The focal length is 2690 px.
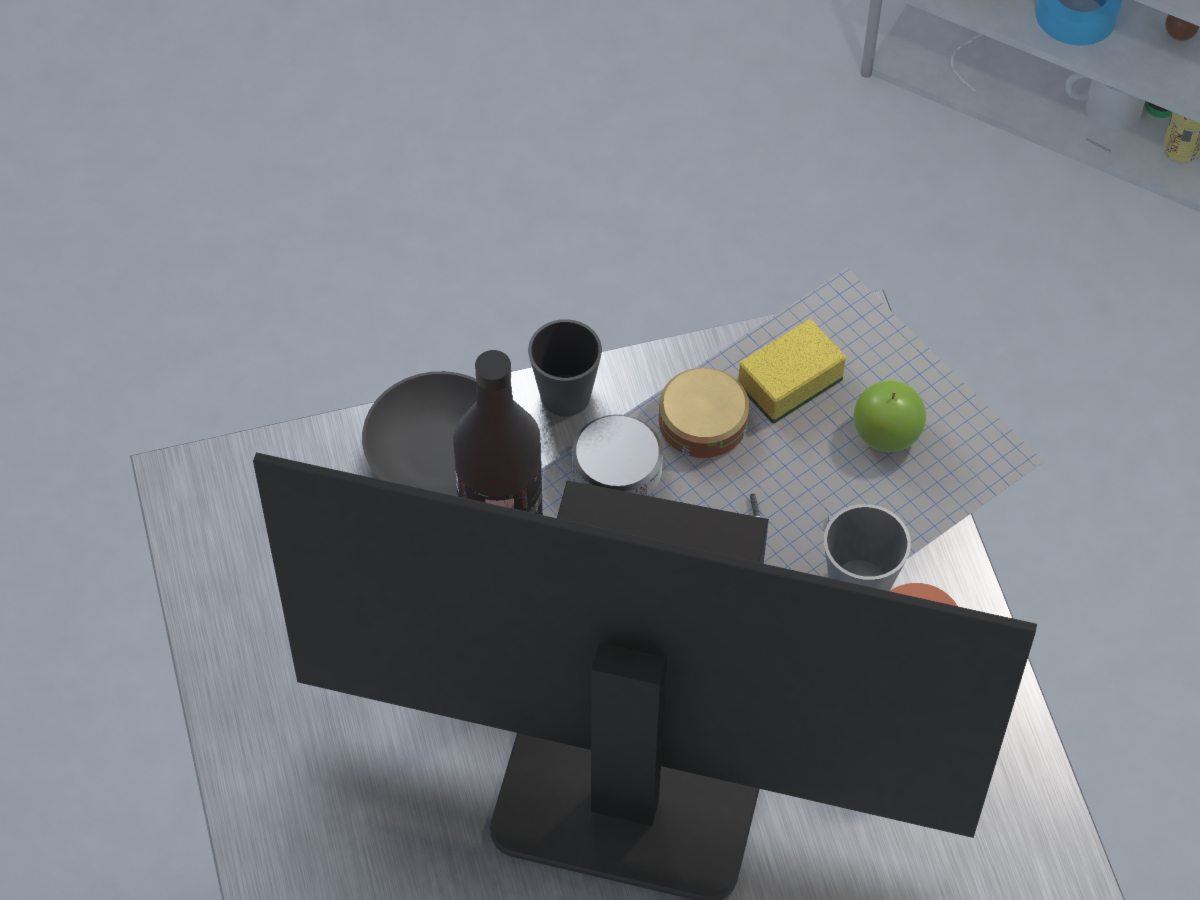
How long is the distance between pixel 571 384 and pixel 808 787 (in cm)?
47.1

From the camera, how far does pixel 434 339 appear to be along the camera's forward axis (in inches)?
145.90

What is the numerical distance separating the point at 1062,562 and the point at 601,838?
53.25 inches

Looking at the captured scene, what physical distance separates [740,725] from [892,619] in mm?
252

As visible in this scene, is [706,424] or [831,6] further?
[831,6]

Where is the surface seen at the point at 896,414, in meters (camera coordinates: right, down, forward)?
(0.276, -0.033, 2.501)

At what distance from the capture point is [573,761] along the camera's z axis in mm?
2368

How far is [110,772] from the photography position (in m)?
3.359

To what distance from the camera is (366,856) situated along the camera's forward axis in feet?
7.645

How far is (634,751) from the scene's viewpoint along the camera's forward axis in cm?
221.9

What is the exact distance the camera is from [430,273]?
12.351 ft

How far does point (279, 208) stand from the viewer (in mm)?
3823

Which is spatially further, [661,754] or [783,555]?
[783,555]

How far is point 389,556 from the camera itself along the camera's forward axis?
6.875 ft

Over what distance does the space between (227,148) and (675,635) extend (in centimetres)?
197.5

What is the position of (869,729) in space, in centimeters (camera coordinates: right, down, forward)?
(21.4, 22.2, 214.0)

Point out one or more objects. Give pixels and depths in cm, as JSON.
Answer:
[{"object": "cup", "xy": [565, 365], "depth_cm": 258.0}, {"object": "sponge", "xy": [791, 371], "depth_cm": 254.9}]

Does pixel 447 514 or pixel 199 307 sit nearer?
pixel 447 514
